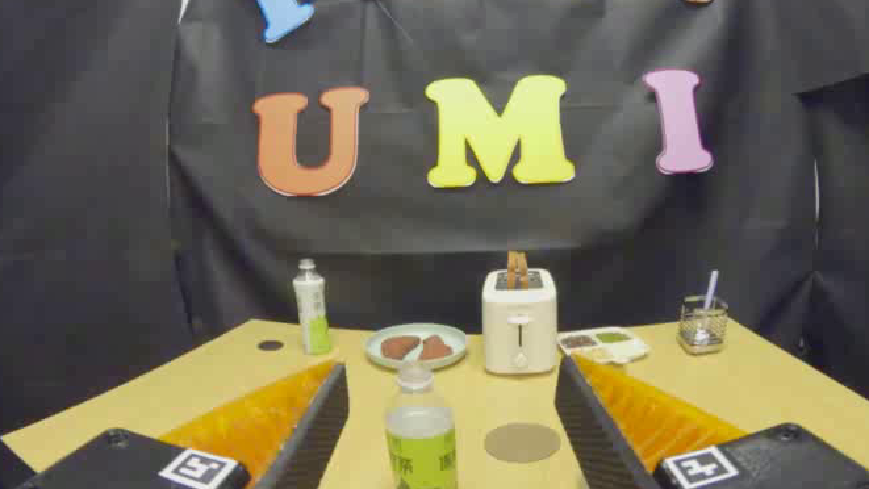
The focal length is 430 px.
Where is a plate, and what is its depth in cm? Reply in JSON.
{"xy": [374, 352], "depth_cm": 72.2}
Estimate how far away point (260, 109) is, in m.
1.032
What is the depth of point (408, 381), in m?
0.303
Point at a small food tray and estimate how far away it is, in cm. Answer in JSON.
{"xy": [606, 345], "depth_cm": 70.0}
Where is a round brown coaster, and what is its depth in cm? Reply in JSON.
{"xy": [522, 443], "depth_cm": 42.8}
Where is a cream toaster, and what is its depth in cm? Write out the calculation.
Pixel: (521, 321)
Edge pixels: (483, 323), (557, 320)
Apparent size = sqrt((557 - 483)^2 + (323 - 320)^2) = 74 px
Actual size: about 11.6 cm
Distance = focal length * actual size / apparent size = 430 * 11.6 / 74 = 67.4 cm
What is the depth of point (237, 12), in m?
1.043
